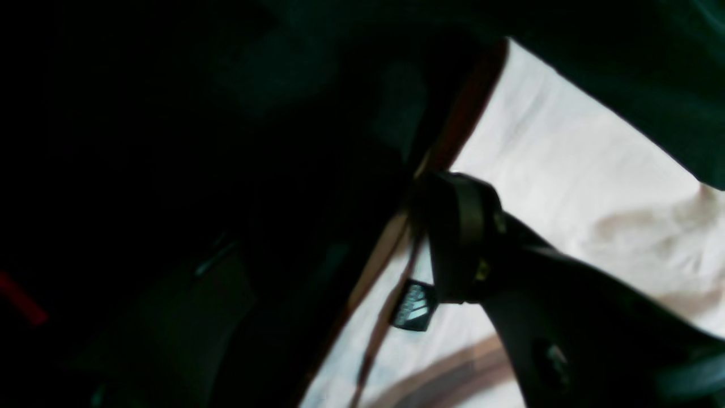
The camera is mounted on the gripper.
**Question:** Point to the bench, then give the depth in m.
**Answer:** No bench in view

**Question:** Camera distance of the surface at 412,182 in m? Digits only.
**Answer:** 0.103

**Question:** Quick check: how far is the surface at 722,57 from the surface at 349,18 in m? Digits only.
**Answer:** 0.152

